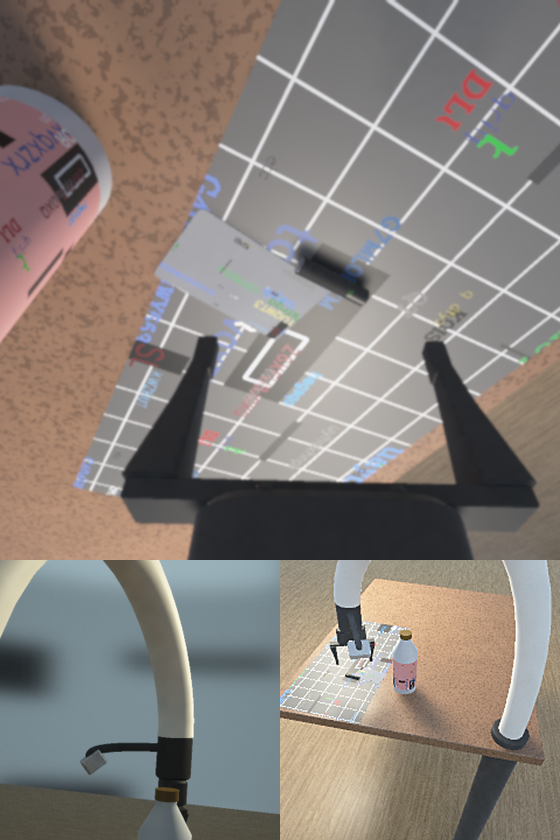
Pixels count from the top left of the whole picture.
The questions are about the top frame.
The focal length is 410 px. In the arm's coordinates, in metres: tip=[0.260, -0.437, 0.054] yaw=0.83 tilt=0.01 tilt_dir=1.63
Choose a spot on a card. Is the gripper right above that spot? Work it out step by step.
Card: at (238, 276)
Spot straight below the gripper: (315, 246)
Gap right in the image ~ -0.043 m
Gap up in the image ~ -0.020 m
Image right, in the arm's axes = (cos(yaw), sin(yaw)) = (cos(0.83), sin(0.83)) = (0.675, 0.738)
Image up, in the arm's axes = (-sin(yaw), cos(yaw)) = (-0.738, 0.675)
Move = gap right * image right + gap up * image up = -0.043 * (0.675, 0.738) + (-0.020) * (-0.738, 0.675) = (-0.014, -0.045) m
Target = tip + move = (0.260, -0.437) + (-0.014, -0.045) = (0.246, -0.482) m
Distance to move = sqrt((-0.014)**2 + (-0.045)**2) = 0.047 m
Lined up (within 0.02 m)? 0.047 >= 0.02, so no
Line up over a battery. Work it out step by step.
Battery: at (331, 281)
Spot straight below the gripper: (315, 246)
Gap right in the image ~ 0.009 m
Gap up in the image ~ -0.016 m
Image right, in the arm's axes = (cos(yaw), sin(yaw)) = (cos(0.83), sin(0.83)) = (0.675, 0.738)
Image up, in the arm's axes = (-sin(yaw), cos(yaw)) = (-0.738, 0.675)
Move = gap right * image right + gap up * image up = 0.009 * (0.675, 0.738) + (-0.016) * (-0.738, 0.675) = (0.018, -0.004) m
Target = tip + move = (0.260, -0.437) + (0.018, -0.004) = (0.278, -0.441) m
Distance to move = sqrt(0.018**2 + (-0.004)**2) = 0.018 m
Lined up before moving (within 0.02 m)? 0.018 < 0.02, so yes
